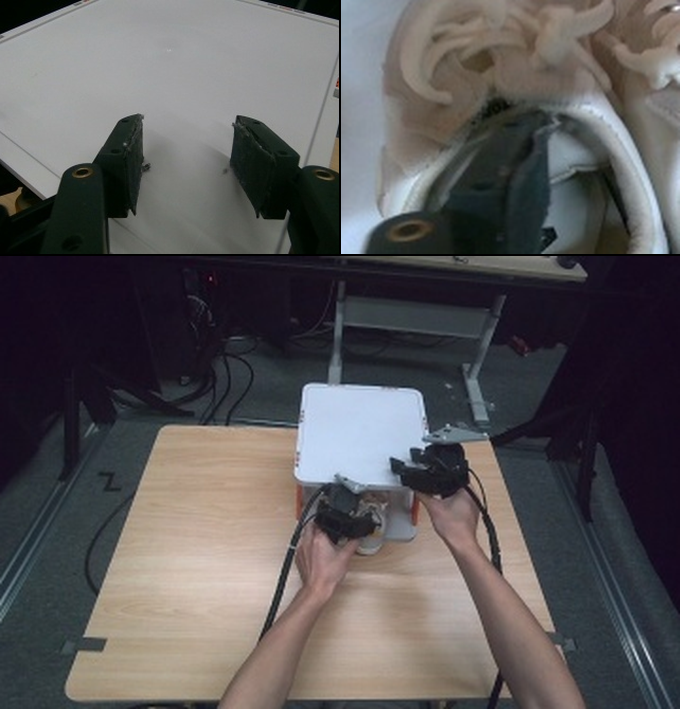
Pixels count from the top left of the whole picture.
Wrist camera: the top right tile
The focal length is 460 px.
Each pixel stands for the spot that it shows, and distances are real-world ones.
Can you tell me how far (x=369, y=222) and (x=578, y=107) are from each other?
0.10m

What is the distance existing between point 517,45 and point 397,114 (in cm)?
3.3

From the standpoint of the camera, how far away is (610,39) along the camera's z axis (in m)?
0.13

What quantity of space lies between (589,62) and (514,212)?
0.06 m

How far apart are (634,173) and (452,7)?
0.07 m

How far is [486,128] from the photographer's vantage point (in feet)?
0.34

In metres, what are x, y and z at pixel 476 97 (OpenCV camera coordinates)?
(-0.007, -0.007, 0.112)

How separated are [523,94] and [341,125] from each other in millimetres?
109

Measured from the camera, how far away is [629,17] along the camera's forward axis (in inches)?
5.11

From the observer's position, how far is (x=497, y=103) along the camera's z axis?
110mm

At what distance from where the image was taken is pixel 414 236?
6.9 centimetres

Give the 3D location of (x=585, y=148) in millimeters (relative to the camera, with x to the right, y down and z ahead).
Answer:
(17, 5, 102)

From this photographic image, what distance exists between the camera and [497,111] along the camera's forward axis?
0.11 meters

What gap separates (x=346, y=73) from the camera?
0.21 m

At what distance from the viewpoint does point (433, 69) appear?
0.404 feet

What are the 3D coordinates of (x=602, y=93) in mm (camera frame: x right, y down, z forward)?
(22, -8, 108)

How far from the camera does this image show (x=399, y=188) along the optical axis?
10.2 cm

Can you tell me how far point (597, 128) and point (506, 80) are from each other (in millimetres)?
27
